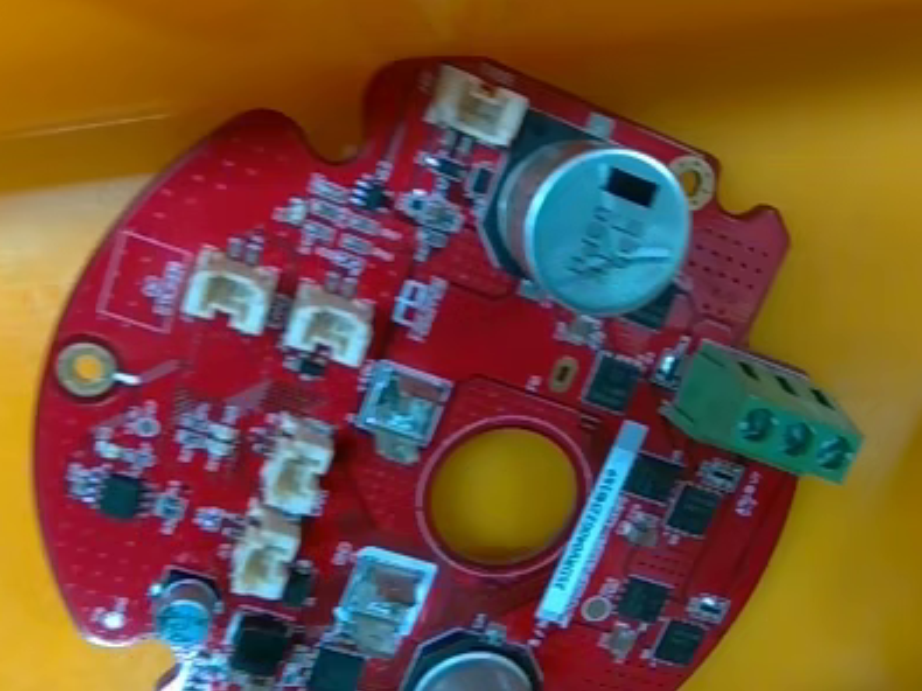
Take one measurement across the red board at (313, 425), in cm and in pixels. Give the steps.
True size ≈ 7.2 cm
Opposite edges: (37, 433), (664, 415)
Apparent size = √((664 - 37)² + (433 - 415)²) = 627 px
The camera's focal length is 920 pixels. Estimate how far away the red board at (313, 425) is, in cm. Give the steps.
Depth = focal length · true size / apparent size = 920 · 7.2 / 627 = 10.6 cm
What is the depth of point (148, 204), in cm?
9.5
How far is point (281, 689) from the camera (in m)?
0.114
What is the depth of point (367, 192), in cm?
9.7
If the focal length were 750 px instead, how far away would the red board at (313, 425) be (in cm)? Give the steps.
Depth = focal length · true size / apparent size = 750 · 7.2 / 627 = 8.6 cm
